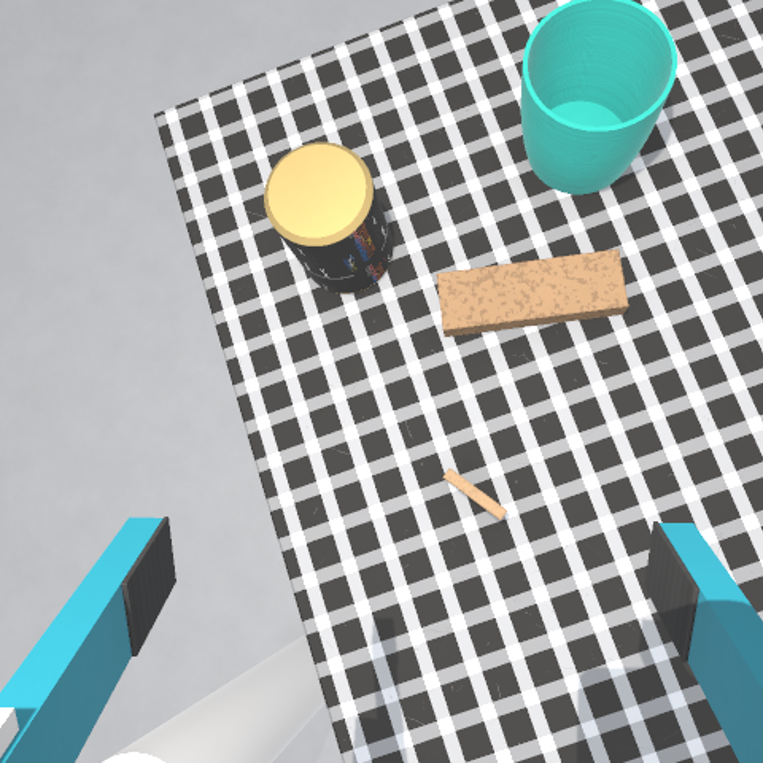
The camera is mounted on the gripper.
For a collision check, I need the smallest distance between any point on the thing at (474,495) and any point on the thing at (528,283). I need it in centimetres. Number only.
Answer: 10
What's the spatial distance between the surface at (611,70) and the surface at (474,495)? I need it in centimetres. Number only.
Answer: 33
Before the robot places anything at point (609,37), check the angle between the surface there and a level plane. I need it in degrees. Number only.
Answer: 88
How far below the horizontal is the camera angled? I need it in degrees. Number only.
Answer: 76
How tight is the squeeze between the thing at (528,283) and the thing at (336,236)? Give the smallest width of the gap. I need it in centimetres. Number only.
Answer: 4
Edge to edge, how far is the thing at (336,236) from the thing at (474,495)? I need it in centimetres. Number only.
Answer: 16
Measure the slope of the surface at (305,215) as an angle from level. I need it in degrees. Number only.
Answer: 0
